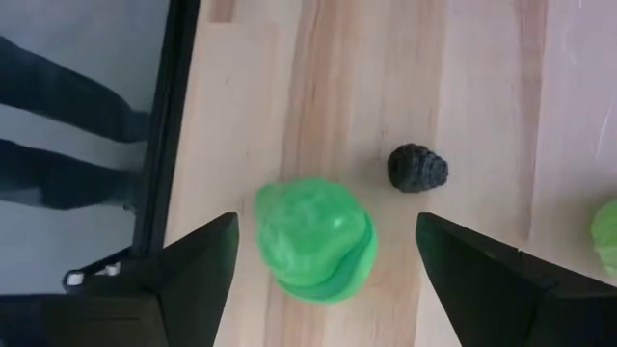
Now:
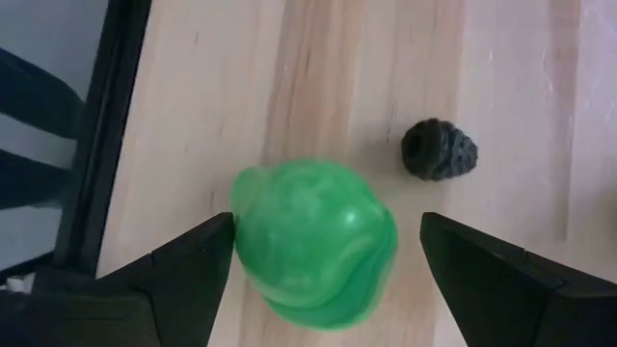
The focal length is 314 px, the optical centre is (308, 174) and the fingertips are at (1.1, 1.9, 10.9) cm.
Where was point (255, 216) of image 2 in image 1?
[270, 220]
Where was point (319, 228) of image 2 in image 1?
[315, 229]
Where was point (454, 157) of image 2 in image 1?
[424, 176]
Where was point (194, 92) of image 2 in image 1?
[227, 121]
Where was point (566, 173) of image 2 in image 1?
[530, 183]
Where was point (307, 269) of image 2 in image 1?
[305, 259]
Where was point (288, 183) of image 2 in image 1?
[292, 196]
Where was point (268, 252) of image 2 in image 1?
[278, 246]
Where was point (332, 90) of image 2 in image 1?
[333, 118]
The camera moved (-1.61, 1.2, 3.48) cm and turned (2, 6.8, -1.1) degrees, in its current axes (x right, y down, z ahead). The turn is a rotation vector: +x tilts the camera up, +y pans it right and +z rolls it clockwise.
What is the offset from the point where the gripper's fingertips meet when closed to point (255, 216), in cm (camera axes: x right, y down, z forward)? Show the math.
In image 1: (270, 220)
Lens distortion: small
Without the rotation = (270, 220) rotated by (-2, -6.8, 1.1) degrees = (230, 231)
Shift in x = 230 - 255 = -25 px
Pixels from centre = 230 - 308 = -78 px
Depth = (focal length · move right - pixels from centre · move ahead) / shift = (314 · (-1.61) - (-78) · 3.48) / (-25) = (-505.54 - (-271.44)) / (-25) = -234.1 / (-25) = 9.4 cm
Right of the camera = (x - centre x) · depth / focal length = (255 - 308) · 9.4 / 314 = -1.6 cm
Down from the camera = (y - centre y) · depth / focal length = (216 - 174) · 9.4 / 314 = 1.3 cm
From the fingertips = (right, down, depth) - fingertips = (-1.6, 1.3, 9.4) - (1.1, 1.9, 10.9) = (-2.7, -0.6, -1.5) cm
Between the fingers? maybe
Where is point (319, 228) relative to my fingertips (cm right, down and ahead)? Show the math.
In image 1: (315, 229)
Lens distortion: small
Without the rotation = (315, 229) rotated by (-2, -6.8, 1.1) degrees = (276, 240)
Shift in x = 276 - 319 = -43 px
Pixels from centre = 276 - 308 = -32 px
Depth = (focal length · move right - pixels from centre · move ahead) / shift = (314 · (-1.61) - (-32) · 3.48) / (-43) = (-505.54 - (-111.36)) / (-43) = -394.18 / (-43) = 9.2 cm
Right of the camera = (x - centre x) · depth / focal length = (319 - 308) · 9.2 / 314 = 0.3 cm
Down from the camera = (y - centre y) · depth / focal length = (228 - 174) · 9.2 / 314 = 1.6 cm
From the fingertips = (right, down, depth) - fingertips = (0.3, 1.6, 9.2) - (1.1, 1.9, 10.9) = (-0.8, -0.3, -1.7) cm
Between the fingers? yes
